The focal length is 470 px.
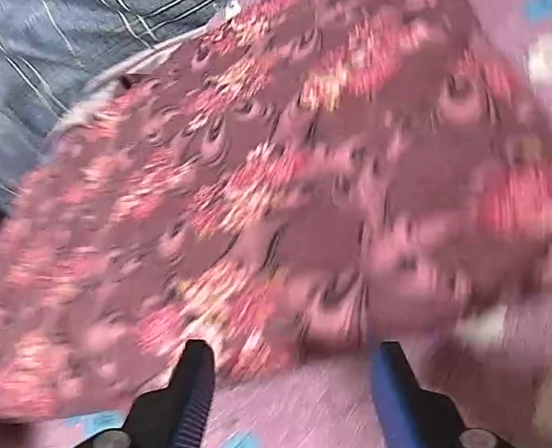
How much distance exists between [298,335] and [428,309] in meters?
0.046

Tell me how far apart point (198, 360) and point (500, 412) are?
87 millimetres

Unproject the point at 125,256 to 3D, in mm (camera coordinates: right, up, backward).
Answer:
(-86, -18, -258)

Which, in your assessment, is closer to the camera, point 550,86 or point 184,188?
point 550,86

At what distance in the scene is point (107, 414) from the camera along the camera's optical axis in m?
0.216

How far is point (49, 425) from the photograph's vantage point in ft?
0.804

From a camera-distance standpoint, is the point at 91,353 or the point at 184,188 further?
the point at 184,188

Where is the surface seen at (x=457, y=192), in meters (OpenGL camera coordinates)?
(0.060, 0.010, -0.146)

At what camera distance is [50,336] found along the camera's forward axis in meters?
0.266

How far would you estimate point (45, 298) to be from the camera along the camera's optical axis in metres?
0.298

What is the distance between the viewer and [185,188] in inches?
10.11

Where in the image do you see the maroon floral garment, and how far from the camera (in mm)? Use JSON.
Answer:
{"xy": [276, 181], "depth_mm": 211}

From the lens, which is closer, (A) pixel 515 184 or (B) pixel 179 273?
(A) pixel 515 184

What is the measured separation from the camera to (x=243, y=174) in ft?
0.758

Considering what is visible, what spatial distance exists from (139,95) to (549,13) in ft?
1.051

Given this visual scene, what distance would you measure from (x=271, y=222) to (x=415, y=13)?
13.2 centimetres

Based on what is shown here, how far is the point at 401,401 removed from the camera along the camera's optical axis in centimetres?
9.1

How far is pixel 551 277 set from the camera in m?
0.122
